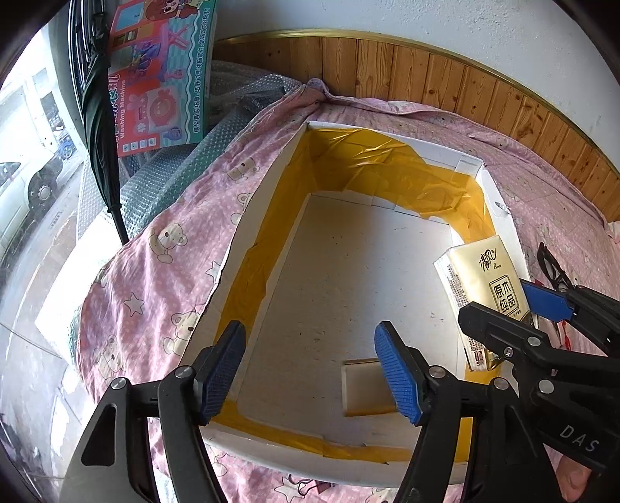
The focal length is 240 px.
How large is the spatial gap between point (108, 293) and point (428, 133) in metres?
0.68

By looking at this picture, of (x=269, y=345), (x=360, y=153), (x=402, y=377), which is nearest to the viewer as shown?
(x=402, y=377)

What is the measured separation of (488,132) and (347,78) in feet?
1.35

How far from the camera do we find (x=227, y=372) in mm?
88

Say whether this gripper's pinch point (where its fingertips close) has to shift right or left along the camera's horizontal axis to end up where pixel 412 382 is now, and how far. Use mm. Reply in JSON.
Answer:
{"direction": "right", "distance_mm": 37}

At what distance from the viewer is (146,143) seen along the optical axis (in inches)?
16.08

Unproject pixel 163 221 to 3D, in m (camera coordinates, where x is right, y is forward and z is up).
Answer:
(-0.216, 0.299, 0.060)

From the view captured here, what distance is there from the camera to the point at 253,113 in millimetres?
475

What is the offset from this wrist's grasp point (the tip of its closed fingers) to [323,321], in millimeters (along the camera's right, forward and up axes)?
(15, 112, -27)

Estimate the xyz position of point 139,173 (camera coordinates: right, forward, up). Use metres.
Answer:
(-0.409, 0.434, 0.214)

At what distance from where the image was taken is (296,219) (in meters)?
0.30

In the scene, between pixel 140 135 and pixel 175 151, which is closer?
pixel 140 135

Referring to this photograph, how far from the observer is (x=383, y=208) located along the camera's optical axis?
1.070 ft

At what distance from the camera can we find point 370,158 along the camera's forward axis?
0.866ft

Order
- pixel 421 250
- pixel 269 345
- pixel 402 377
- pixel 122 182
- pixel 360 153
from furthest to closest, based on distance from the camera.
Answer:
pixel 122 182 > pixel 421 250 > pixel 360 153 > pixel 269 345 > pixel 402 377

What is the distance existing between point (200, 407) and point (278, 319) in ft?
0.60

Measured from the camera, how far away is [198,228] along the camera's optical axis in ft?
0.96

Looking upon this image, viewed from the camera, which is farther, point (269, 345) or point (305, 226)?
point (305, 226)

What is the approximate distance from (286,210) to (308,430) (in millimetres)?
228

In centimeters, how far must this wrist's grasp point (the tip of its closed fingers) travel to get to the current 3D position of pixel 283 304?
12.7

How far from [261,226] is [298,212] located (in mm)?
109

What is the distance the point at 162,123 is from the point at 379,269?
54.2cm

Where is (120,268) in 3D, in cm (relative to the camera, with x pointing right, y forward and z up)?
(-24.8, 24.0, -0.8)

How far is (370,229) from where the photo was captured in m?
0.31

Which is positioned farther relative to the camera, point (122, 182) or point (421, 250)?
point (122, 182)

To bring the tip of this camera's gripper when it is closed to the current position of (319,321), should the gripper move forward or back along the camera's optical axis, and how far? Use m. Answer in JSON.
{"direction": "forward", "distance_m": 0.112}

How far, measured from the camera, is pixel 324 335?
0.768ft
